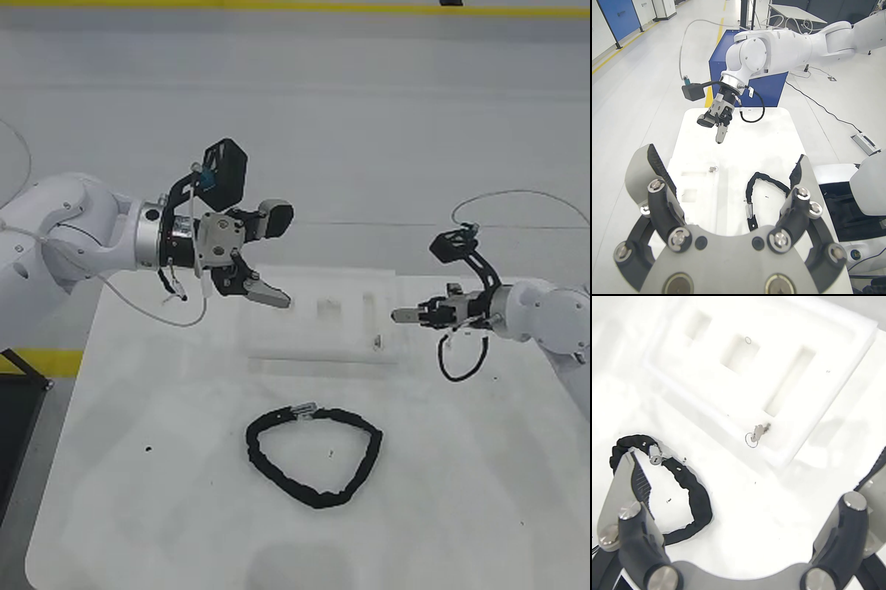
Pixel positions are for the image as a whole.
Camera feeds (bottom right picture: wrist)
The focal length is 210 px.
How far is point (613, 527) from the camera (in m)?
0.084
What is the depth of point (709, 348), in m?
0.315
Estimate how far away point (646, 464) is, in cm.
39.6
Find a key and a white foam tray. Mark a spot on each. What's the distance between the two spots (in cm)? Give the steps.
Key: at (759, 433), depth ≈ 27.5 cm
White foam tray: at (845, 330), depth ≈ 24.5 cm
Difference across the image ≈ 16.1 cm
Depth difference = 27.5 - 24.5 = 3.0 cm
Total distance = √(difference across the image² + depth difference²) = √(16.1² + 3.0²) = 16.4 cm
